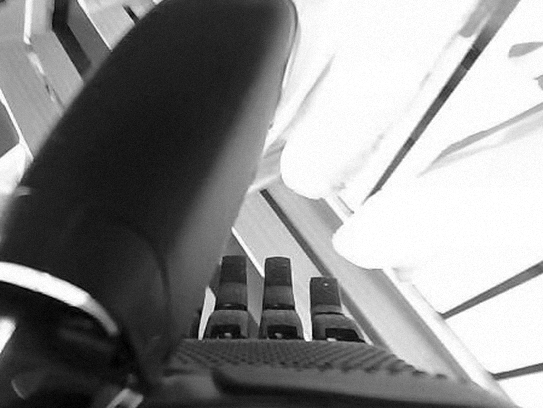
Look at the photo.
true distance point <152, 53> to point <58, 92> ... 61.0 cm
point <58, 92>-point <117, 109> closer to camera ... point <117, 109>
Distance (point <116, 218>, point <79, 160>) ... 1.1 cm
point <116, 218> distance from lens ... 4.9 cm
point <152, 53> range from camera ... 6.5 cm
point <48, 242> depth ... 4.6 cm
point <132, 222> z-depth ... 4.9 cm
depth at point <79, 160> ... 5.3 cm
